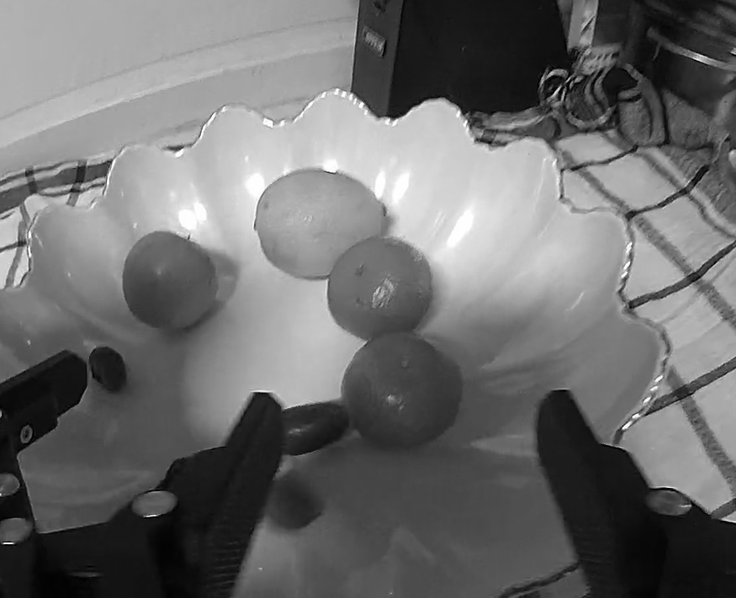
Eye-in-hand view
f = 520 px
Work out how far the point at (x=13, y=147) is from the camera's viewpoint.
Approximately 0.37 m.
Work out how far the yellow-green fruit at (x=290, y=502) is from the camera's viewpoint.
About 0.19 m from the camera.
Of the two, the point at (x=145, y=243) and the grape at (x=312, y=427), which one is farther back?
The point at (x=145, y=243) lies farther out.
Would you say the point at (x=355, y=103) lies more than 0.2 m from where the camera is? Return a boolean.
True
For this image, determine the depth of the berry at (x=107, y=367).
About 0.23 m from the camera.
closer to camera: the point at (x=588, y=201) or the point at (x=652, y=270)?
The point at (x=652, y=270) is closer.
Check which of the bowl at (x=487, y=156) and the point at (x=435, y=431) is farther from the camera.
The bowl at (x=487, y=156) is more distant.
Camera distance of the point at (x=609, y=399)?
Roughly 0.16 m from the viewpoint.
